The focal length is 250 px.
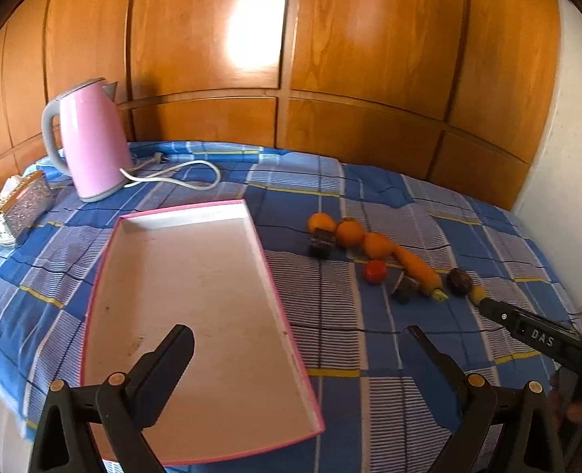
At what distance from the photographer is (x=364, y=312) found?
246 mm

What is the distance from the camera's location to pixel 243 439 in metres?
0.135

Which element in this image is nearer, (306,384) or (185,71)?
(306,384)

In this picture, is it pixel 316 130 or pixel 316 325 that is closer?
pixel 316 325

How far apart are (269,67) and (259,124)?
133mm

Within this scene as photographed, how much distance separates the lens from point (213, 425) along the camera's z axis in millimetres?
141

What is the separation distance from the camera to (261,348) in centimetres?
20.2

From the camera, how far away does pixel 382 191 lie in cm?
46.2

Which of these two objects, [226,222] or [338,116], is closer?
[226,222]

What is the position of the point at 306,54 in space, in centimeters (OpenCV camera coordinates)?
(2.8, -37.6, 40.5)

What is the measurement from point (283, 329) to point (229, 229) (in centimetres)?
17.4

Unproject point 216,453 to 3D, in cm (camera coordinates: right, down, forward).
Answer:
(-5.7, 15.9, 12.3)

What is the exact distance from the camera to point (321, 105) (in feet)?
1.567

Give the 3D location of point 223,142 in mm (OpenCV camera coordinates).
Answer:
(-157, -220, 529)

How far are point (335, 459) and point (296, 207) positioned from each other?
1.135 feet

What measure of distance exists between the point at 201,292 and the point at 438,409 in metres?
0.236

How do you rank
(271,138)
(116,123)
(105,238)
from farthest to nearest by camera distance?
(271,138), (116,123), (105,238)

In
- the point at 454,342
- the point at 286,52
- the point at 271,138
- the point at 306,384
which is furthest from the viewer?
the point at 271,138

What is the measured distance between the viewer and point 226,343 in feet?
0.661

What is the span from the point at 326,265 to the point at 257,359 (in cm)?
14.8

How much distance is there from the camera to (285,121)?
0.507m

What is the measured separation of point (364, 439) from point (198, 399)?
0.456 ft

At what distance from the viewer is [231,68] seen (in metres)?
0.426
